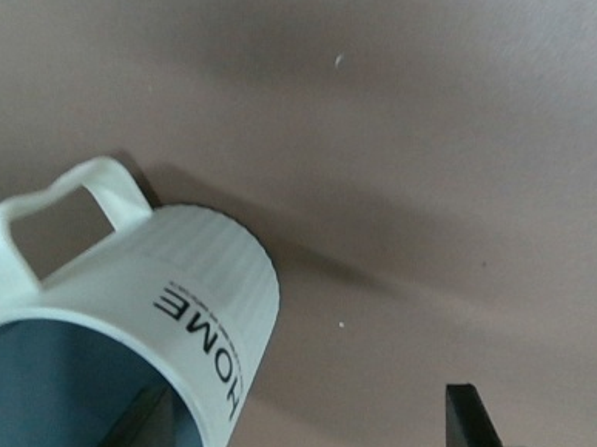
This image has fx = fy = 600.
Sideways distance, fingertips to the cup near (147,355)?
Should be 0.044 m left.

